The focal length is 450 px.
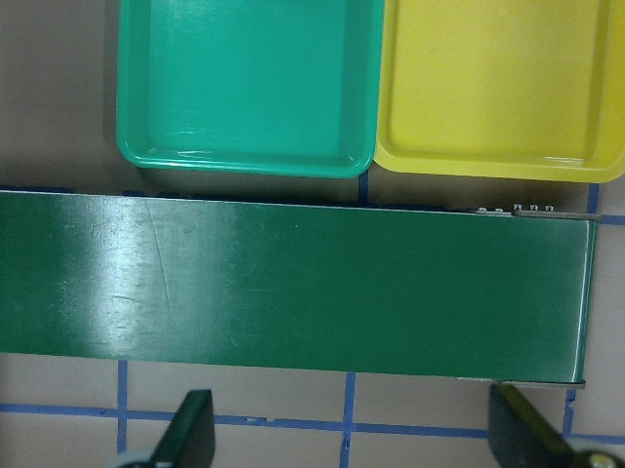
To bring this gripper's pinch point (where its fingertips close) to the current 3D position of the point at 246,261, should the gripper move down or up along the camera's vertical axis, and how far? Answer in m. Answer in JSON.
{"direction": "up", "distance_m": 0.033}

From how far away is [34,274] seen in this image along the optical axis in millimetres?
412

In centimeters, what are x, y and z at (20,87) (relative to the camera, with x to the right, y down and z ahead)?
(-30.2, -15.1, 46.4)

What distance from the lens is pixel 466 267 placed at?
40.8cm

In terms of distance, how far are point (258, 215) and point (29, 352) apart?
0.246m

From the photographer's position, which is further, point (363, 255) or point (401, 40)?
point (401, 40)

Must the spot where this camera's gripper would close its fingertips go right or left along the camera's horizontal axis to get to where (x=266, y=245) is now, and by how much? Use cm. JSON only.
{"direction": "left", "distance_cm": 5.5}

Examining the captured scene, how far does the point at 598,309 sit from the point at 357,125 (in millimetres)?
319

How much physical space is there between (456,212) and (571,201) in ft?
0.469

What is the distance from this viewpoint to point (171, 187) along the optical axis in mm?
472

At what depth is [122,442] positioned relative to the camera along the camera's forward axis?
498mm

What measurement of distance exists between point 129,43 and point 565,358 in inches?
19.93

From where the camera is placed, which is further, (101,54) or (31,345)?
(101,54)

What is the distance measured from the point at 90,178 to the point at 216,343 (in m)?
0.220

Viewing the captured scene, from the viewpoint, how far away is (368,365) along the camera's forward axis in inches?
16.41

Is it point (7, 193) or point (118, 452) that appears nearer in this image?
point (7, 193)

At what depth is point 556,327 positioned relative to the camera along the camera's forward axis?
1.352 feet

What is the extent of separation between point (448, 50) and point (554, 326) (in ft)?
0.930

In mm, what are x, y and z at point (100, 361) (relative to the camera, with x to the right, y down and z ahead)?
(-231, 137, 489)

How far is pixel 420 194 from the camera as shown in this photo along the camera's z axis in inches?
18.47

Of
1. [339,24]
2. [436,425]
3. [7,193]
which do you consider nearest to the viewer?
[7,193]

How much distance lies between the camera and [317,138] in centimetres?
45.9

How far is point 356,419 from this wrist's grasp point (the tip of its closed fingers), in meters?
0.361

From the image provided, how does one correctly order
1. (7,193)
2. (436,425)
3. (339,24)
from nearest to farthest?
1. (7,193)
2. (339,24)
3. (436,425)

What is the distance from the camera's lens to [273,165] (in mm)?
440

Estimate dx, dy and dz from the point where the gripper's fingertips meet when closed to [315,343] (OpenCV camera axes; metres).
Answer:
(-0.011, 0.043, 0.256)

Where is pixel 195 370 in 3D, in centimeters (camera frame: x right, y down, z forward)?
(-12.8, 14.6, 48.8)
